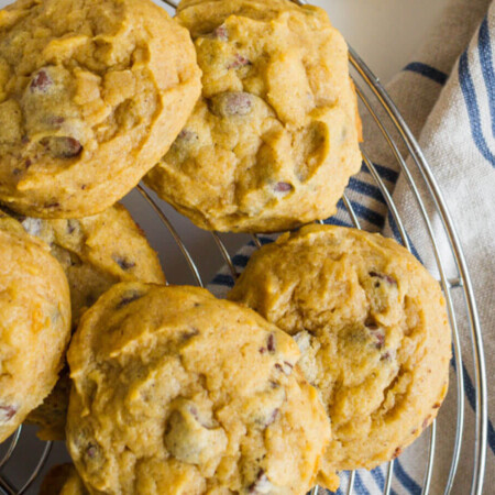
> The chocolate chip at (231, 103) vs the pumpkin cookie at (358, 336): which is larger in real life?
The pumpkin cookie.
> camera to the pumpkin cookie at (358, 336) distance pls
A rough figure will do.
245 mm.
